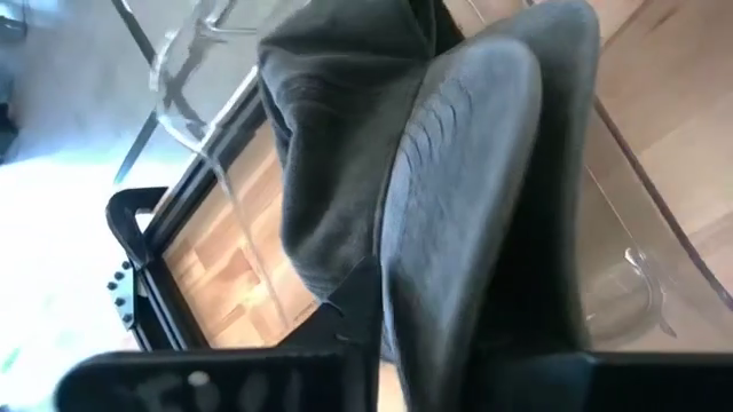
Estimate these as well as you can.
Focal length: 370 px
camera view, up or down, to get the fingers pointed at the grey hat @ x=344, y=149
Up.
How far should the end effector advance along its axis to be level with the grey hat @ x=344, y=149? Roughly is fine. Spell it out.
Nine centimetres.
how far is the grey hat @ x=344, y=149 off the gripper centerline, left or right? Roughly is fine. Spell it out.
Left: two centimetres.
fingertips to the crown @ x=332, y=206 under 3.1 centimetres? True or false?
False.
